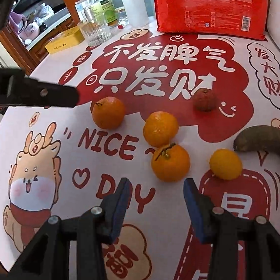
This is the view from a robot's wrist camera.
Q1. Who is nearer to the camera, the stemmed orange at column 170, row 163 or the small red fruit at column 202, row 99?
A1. The stemmed orange, by the look of it.

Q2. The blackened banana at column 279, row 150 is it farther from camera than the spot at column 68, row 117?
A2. No.

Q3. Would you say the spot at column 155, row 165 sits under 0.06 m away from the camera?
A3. No.

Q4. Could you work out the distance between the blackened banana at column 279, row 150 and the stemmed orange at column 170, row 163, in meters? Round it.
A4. roughly 0.13 m

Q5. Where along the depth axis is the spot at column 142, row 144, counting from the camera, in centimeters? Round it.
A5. Depth: 19 cm.

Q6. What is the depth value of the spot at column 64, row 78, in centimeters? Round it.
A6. Its depth is about 32 cm.

